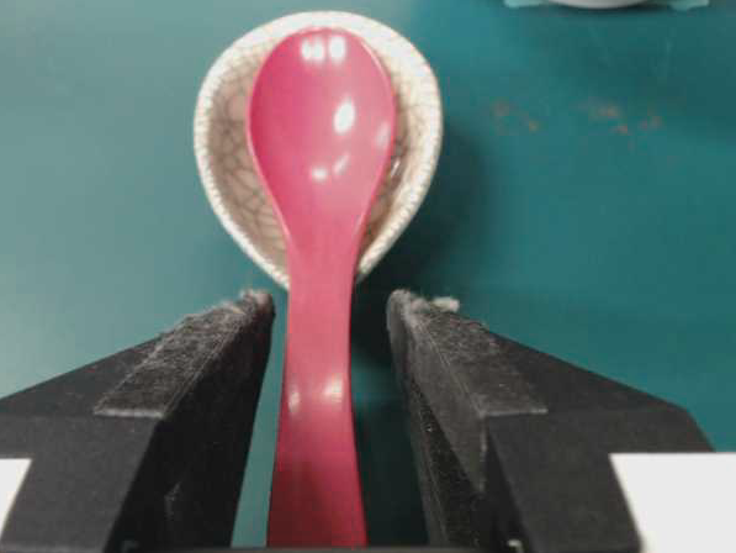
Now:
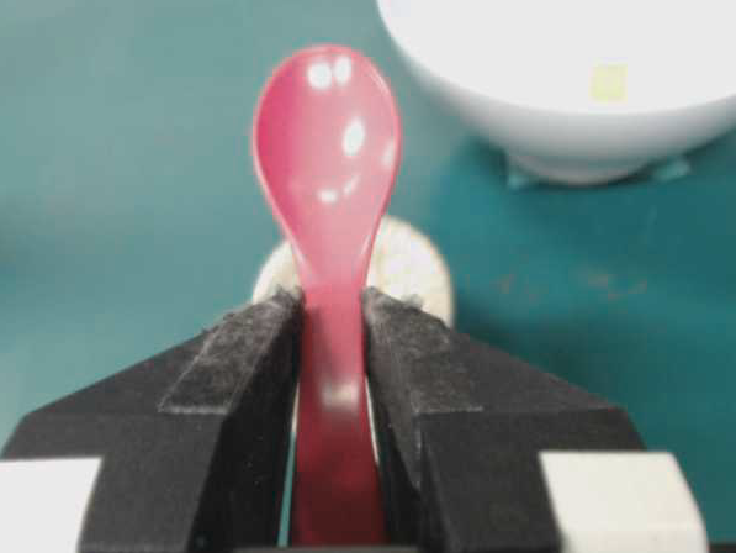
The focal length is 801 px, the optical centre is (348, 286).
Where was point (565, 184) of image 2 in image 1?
[570, 6]
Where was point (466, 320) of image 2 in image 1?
[454, 145]
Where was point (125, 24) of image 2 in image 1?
out of view
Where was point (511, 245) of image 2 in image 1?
[507, 67]
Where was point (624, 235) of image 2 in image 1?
[637, 65]
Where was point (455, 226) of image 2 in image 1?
[442, 42]
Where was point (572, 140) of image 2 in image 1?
out of view
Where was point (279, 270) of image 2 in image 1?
[234, 62]
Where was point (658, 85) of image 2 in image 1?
out of view
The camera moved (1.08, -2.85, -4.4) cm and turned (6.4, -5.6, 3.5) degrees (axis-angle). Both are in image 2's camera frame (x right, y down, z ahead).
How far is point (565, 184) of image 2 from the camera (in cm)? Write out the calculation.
In image 1: (570, 6)
Lens distortion: small
Without the rotation = (570, 6) rotated by (-6.4, 5.6, -3.5) degrees = (633, 81)
Disparity in y = 81 - 184 = -103 px
Pixels from centre = 81 - 286 = -205 px
Depth = (focal length * move down - pixels from centre * move ahead) / disparity = (801 * (-2.85) - (-205) * (-4.4)) / (-103) = (-2282.85 - 902) / (-103) = -3184.85 / (-103) = 30.9 cm
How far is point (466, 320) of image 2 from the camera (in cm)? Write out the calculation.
In image 1: (454, 145)
Lens distortion: small
Without the rotation = (454, 145) rotated by (-6.4, 5.6, -3.5) degrees = (527, 226)
Disparity in y = 226 - 320 = -94 px
Pixels from centre = 226 - 286 = -60 px
Depth = (focal length * move down - pixels from centre * move ahead) / disparity = (801 * (-2.85) - (-60) * (-4.4)) / (-94) = (-2282.85 - 264) / (-94) = -2546.85 / (-94) = 27.1 cm
